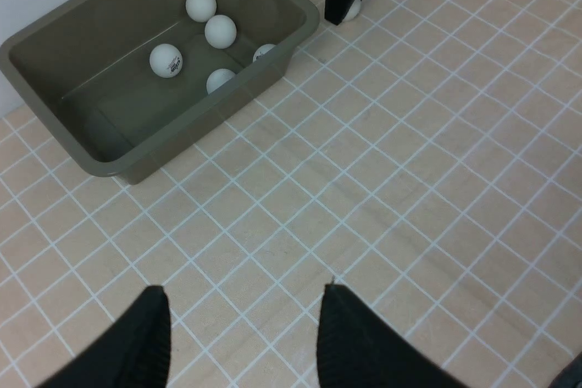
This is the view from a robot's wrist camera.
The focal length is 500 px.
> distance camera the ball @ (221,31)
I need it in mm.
Maybe 608 millimeters.
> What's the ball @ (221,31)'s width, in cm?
I'd say 4.0 centimeters.
